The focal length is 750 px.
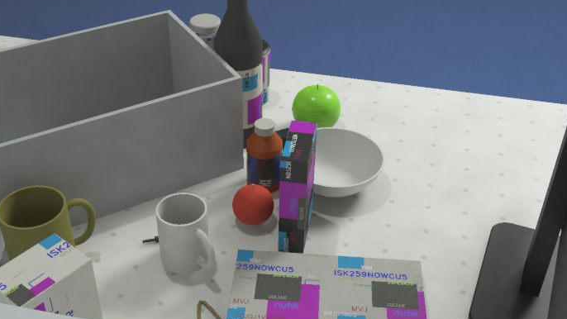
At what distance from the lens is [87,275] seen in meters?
0.808

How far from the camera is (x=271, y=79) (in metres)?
1.434

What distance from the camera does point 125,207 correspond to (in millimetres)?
1121

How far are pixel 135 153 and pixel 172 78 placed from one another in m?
0.308

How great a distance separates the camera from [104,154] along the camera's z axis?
1.049 metres

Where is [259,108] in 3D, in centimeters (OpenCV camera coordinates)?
(-3.9, -8.4, 122.9)

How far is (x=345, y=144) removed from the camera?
4.000 feet

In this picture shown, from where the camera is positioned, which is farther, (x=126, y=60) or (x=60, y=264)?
(x=126, y=60)

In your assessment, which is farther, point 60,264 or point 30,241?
point 30,241

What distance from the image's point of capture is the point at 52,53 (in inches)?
47.34

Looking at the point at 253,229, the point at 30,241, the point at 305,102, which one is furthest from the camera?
the point at 305,102

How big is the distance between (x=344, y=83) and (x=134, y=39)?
1.333 feet

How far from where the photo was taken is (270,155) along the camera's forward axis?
1.116 m

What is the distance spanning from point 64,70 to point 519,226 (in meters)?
0.760

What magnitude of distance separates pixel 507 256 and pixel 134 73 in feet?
2.270

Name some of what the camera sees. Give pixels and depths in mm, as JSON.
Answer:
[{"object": "box", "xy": [297, 186], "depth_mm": 981}, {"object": "bowl", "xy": [345, 162], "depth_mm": 1214}]

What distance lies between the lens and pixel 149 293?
3.239ft

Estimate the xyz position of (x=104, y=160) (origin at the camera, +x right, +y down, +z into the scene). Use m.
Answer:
(-0.254, 0.002, 1.055)
